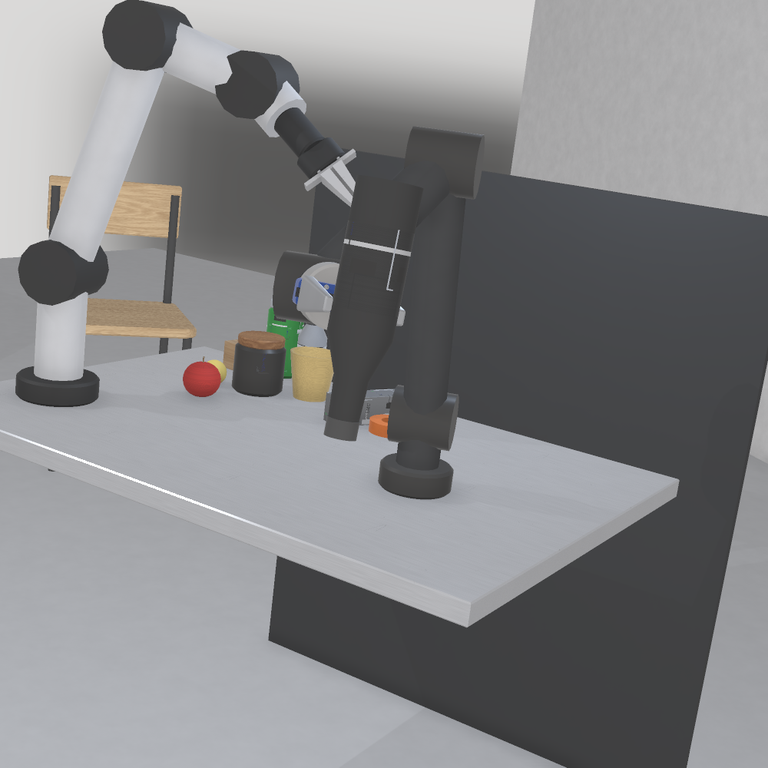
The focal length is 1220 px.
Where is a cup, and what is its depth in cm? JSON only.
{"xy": [311, 373], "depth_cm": 201.5}
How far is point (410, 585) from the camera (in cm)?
135.3
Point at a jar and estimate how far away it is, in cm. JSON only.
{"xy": [259, 364], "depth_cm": 200.7}
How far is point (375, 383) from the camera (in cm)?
252.5
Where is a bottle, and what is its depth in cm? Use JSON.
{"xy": [368, 292], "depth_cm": 105.3}
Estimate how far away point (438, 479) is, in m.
1.619
